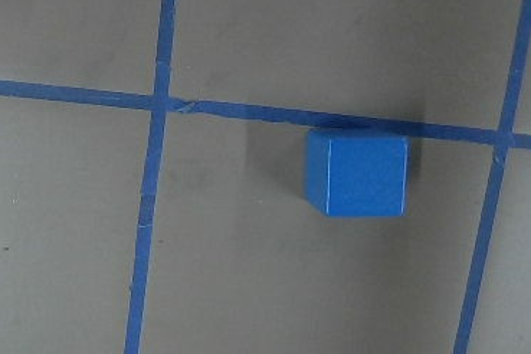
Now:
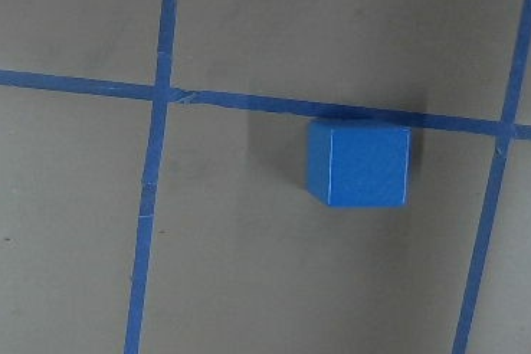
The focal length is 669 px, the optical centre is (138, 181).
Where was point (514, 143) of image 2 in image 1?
[512, 152]
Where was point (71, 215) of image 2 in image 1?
[70, 224]
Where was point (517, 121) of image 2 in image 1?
[515, 130]
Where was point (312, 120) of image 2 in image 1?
[311, 129]
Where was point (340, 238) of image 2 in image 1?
[339, 247]
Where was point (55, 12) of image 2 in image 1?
[54, 22]
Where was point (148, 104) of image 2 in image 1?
[147, 114]
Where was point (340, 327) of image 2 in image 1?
[339, 336]
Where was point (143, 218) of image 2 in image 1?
[142, 227]
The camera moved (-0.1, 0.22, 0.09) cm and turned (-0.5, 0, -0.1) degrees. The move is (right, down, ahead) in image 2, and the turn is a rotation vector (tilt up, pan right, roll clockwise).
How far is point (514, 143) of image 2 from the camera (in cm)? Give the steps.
Same point in image 1: (512, 152)
Lens distortion: small
Without the rotation = (512, 152) rotated by (0.5, 0, 0.1) degrees = (512, 147)
Parallax in y = 147 - 143 = 4 px, too small to triangulate
Depth ≈ 45.8 cm
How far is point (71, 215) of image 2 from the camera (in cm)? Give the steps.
Same point in image 1: (70, 224)
Lens distortion: small
Without the rotation = (70, 224) rotated by (0.5, 0, 0.1) degrees = (70, 218)
Parallax in y = 218 - 215 = 3 px, too small to triangulate
Depth ≈ 45.6 cm
